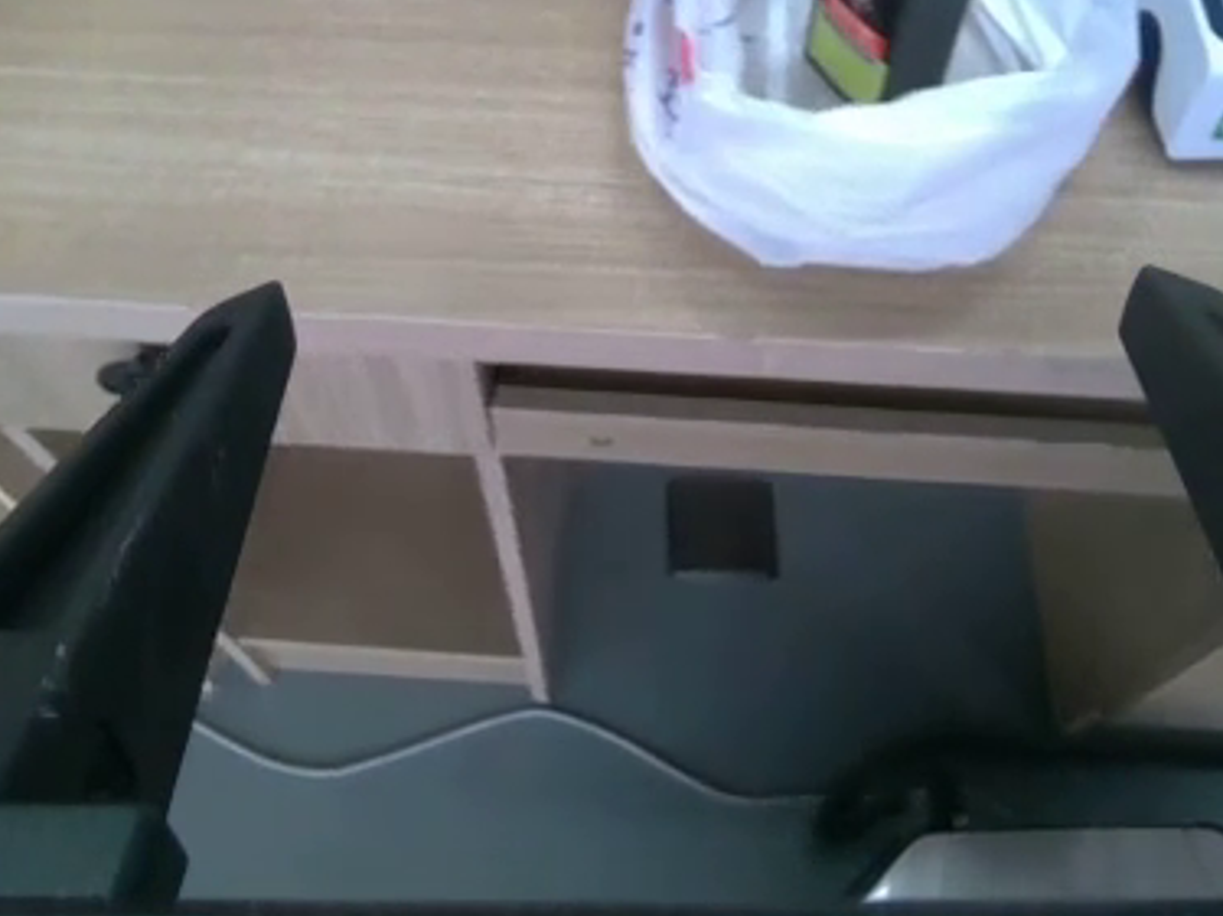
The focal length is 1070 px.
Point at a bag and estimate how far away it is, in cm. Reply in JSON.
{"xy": [888, 187], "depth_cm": 37.6}
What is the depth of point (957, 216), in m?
0.396
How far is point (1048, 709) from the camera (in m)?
1.040
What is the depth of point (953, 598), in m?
1.103
